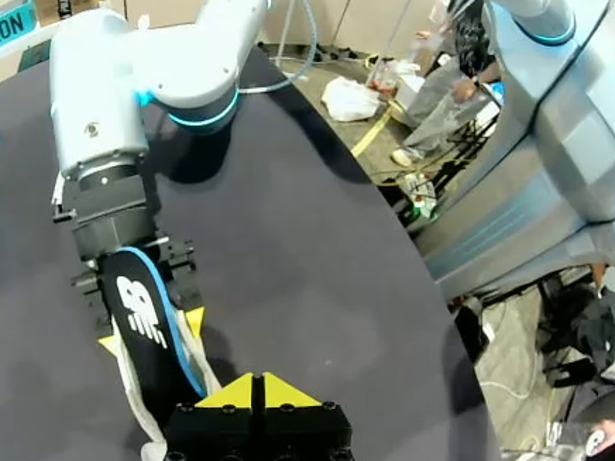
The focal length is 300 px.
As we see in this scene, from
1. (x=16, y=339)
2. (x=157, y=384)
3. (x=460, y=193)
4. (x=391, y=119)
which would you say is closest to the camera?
(x=157, y=384)

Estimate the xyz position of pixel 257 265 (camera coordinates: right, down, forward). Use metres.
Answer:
(-0.064, 0.045, 0.379)

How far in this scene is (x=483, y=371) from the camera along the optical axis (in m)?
1.26

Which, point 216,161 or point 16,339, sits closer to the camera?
point 16,339

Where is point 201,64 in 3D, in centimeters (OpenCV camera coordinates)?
(-9.8, -16.9, 25.1)

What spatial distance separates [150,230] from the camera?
212mm

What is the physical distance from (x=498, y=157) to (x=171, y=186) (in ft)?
2.29

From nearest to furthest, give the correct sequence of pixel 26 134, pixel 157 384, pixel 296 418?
1. pixel 296 418
2. pixel 157 384
3. pixel 26 134

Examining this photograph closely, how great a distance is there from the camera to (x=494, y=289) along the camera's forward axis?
0.73 metres

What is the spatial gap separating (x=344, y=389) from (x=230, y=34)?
0.44 m

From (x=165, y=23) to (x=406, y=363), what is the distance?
7.184ft

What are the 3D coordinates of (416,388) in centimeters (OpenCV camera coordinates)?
(16.3, 21.5, 36.0)

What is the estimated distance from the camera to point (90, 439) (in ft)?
0.68

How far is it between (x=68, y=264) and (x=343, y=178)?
1.450 ft

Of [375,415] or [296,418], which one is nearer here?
[296,418]

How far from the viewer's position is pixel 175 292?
272 millimetres

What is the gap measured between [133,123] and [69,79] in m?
0.09

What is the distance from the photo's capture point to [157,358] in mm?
195

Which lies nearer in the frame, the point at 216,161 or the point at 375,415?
the point at 375,415

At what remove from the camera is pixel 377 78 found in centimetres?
218.2

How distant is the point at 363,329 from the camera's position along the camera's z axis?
380mm

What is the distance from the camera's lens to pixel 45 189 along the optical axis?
0.33m

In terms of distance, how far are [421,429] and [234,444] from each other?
0.39 m
